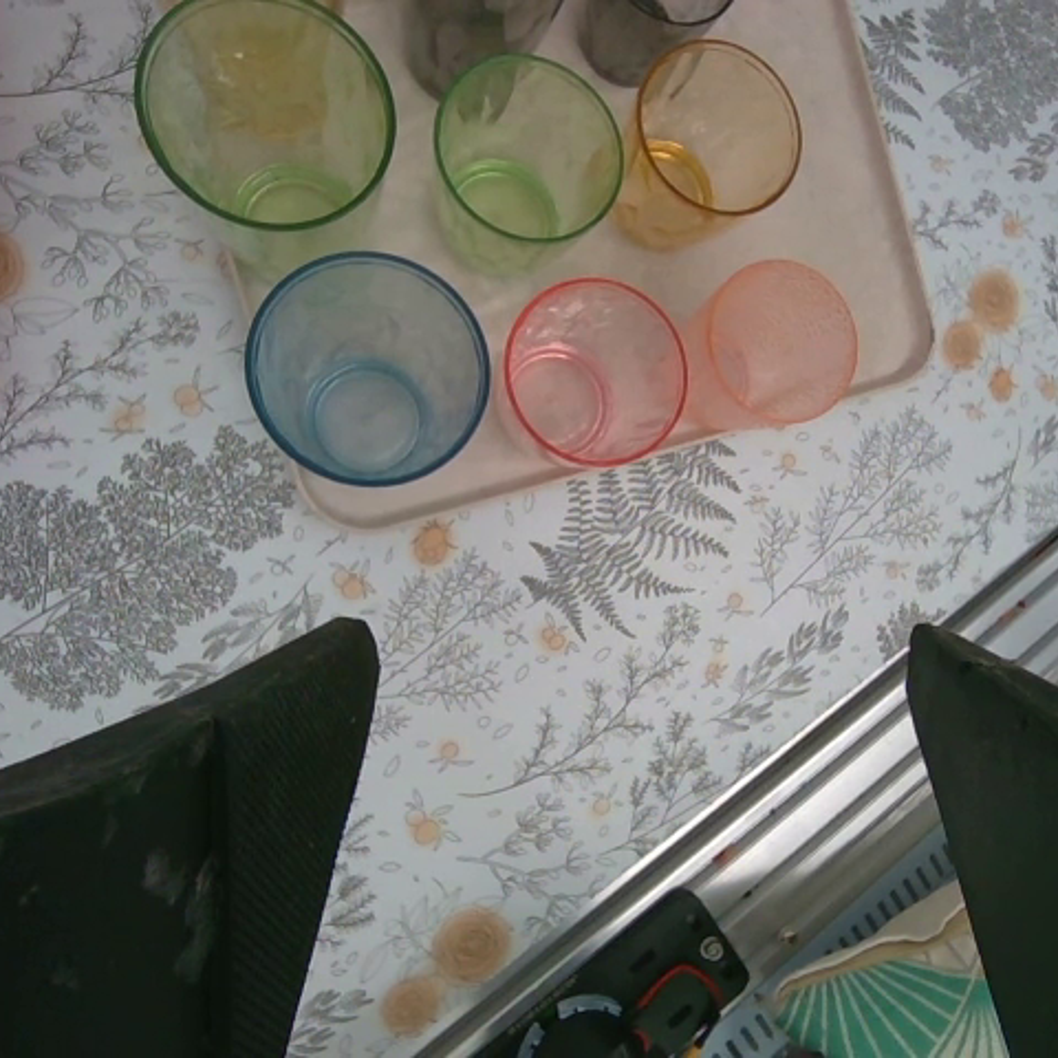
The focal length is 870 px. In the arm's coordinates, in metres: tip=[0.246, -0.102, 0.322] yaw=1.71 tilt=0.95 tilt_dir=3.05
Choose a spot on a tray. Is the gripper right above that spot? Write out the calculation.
Tray: at (838, 221)
Going straight down, the gripper lands at: (465, 591)
Error right in the picture ≈ 0.221 m
Error up in the picture ≈ 0.221 m
Picture right, in the arm's axes = (cos(yaw), sin(yaw)) = (cos(1.71), sin(1.71)) = (-0.139, 0.990)
Picture up, in the arm's axes = (-sin(yaw), cos(yaw)) = (-0.990, -0.139)
Move = error right * picture right + error up * picture up = 0.221 * (-0.139, 0.990) + 0.221 * (-0.990, -0.139) = (-0.250, 0.188) m
New position = tip + move = (0.246, -0.102) + (-0.250, 0.188) = (-0.004, 0.086) m
Length of the move = sqrt((-0.250)^2 + 0.188^2) = 0.313 m
Lined up (within 0.02 m)? 0.313 >= 0.02, so no
